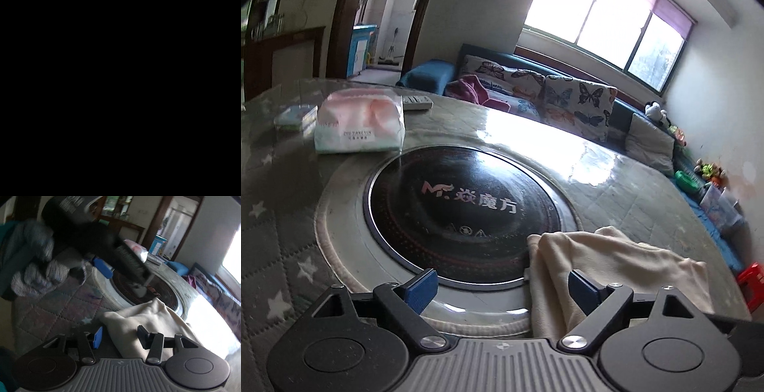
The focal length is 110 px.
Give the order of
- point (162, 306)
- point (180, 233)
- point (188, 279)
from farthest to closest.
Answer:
1. point (180, 233)
2. point (188, 279)
3. point (162, 306)

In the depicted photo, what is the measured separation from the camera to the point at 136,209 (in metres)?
2.02

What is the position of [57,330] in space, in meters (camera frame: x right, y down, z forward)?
(-0.097, 0.046, 0.151)

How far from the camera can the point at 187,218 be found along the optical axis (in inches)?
107.29

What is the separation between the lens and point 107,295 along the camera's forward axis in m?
0.25

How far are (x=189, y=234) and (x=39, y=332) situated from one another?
7.485 ft

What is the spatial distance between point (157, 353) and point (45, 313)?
0.18 meters

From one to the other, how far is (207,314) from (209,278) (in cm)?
155.4

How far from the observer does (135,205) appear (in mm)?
1998

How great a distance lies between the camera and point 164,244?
3603 millimetres

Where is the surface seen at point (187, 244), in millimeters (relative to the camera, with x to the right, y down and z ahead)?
(1210, -1013, 1584)

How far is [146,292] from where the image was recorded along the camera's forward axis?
31.0 cm

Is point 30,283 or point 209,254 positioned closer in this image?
point 30,283

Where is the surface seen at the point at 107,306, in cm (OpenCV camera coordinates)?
(-2.6, 1.2, 22.4)

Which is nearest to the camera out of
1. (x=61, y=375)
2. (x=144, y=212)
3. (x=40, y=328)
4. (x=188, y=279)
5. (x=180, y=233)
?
(x=61, y=375)

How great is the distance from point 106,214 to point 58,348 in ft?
16.32

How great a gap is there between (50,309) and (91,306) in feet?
0.26

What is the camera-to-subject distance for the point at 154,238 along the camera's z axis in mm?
2221

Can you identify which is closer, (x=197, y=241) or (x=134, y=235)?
(x=197, y=241)

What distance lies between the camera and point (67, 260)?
0.11m

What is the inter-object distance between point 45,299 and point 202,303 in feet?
1.91

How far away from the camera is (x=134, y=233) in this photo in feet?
7.40

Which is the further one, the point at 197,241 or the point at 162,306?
the point at 197,241
